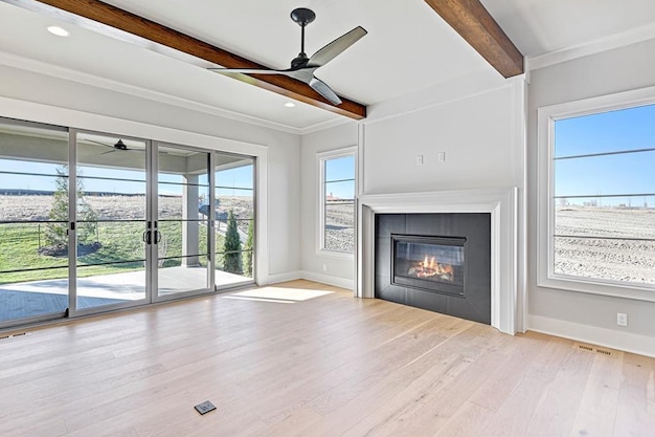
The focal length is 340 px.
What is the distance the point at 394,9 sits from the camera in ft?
8.75

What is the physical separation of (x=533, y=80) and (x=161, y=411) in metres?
4.51

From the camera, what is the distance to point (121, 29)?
263cm

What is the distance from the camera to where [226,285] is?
5419mm

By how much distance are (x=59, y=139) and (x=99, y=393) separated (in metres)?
3.09

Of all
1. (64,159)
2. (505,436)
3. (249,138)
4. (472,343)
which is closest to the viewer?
(505,436)

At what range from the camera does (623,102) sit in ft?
10.2

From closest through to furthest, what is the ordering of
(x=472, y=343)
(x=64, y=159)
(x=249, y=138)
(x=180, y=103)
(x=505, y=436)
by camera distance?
1. (x=505, y=436)
2. (x=472, y=343)
3. (x=64, y=159)
4. (x=180, y=103)
5. (x=249, y=138)

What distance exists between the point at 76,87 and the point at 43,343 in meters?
2.82

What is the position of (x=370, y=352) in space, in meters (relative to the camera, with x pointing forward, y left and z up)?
(3.04, -0.39, -1.21)

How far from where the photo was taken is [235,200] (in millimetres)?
5555

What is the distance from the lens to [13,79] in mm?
3495

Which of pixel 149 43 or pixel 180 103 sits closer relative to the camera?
pixel 149 43

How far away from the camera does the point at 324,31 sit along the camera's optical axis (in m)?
2.96

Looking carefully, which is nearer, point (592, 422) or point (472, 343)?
point (592, 422)

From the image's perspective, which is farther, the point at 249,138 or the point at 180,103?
the point at 249,138

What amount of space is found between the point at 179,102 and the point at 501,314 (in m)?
4.90

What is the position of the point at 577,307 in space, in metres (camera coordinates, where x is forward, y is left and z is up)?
(3.38, -2.49, -0.89)

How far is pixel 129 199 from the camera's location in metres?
4.40

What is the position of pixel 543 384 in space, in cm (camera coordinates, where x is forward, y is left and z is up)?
(250, -160, -122)

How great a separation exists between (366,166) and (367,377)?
3.19 meters

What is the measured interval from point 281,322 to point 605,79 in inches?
162

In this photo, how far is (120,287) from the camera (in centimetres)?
437
